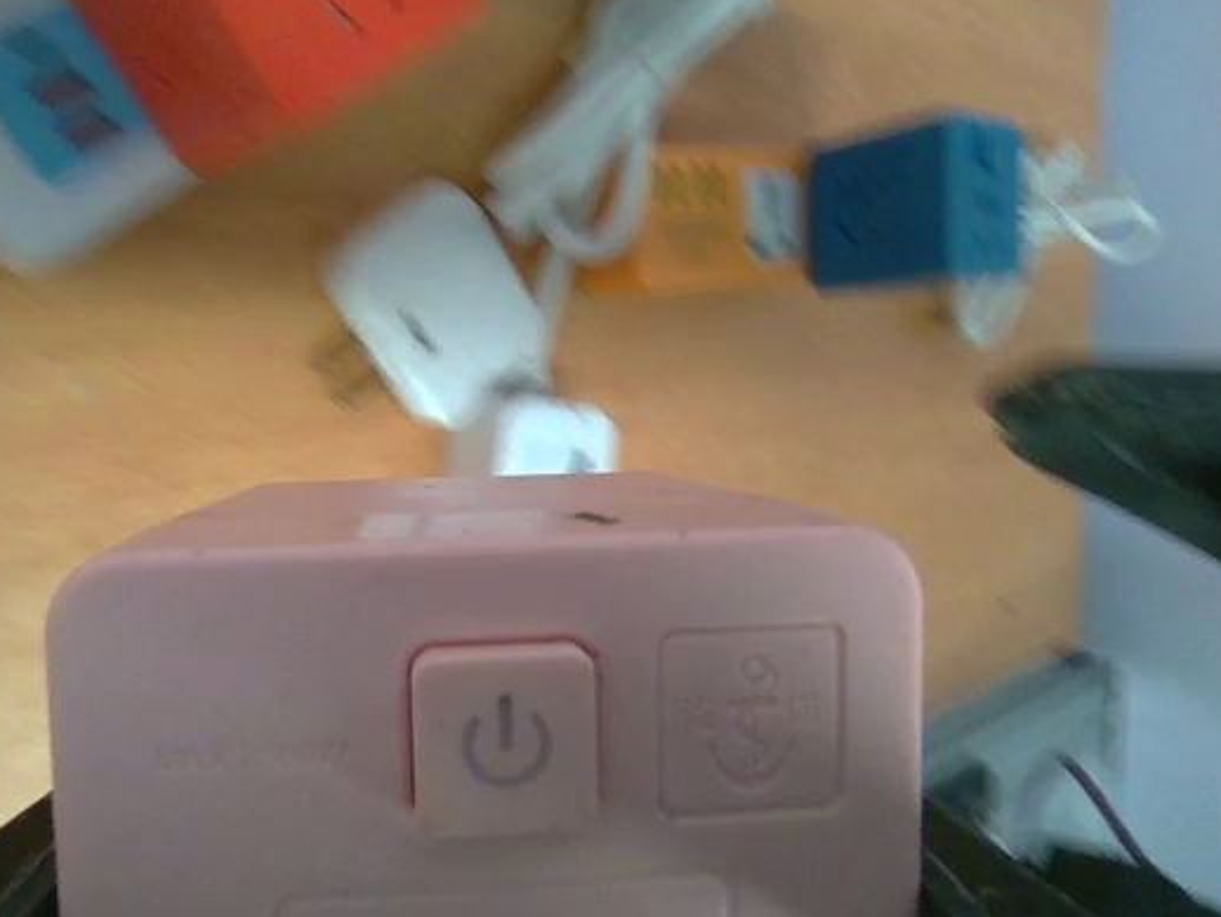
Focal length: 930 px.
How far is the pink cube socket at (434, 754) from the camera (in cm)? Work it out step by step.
True size: about 5.8 cm
Edges: (55, 754), (920, 754)
Size in the image = 920 - 55 = 865 px
Distance from the camera = focal length * true size / size in the image = 930 * 5.8 / 865 = 6.2 cm
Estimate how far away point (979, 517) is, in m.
0.520
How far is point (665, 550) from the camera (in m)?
0.062
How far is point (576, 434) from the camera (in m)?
0.302
